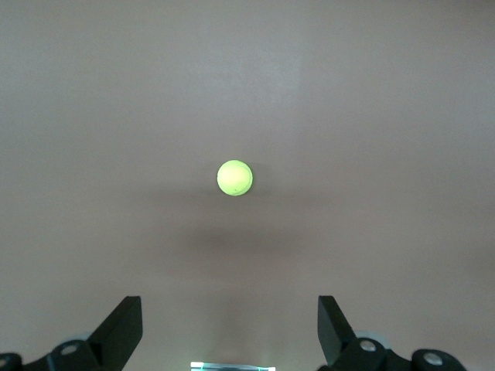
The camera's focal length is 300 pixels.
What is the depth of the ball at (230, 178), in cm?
54.3
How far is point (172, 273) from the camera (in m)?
0.635
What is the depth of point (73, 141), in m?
0.575
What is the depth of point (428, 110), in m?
0.568
